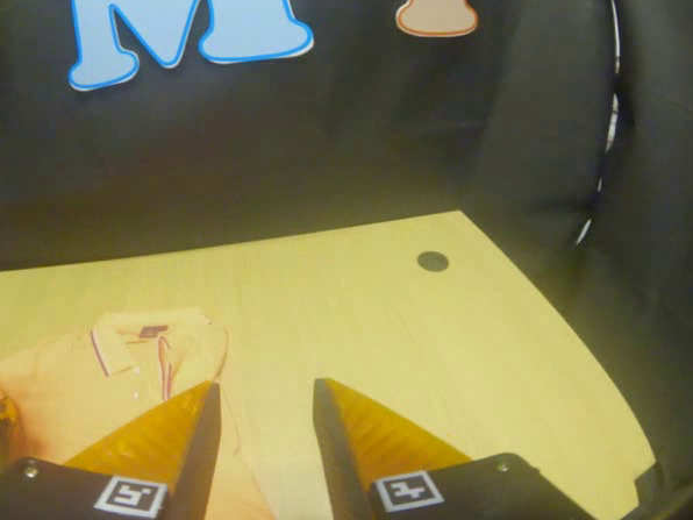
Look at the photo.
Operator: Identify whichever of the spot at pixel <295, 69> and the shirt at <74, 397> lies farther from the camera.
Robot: spot at pixel <295, 69>
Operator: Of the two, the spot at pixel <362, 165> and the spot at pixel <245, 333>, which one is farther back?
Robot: spot at pixel <362, 165>
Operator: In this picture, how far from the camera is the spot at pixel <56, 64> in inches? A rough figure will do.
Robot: 16
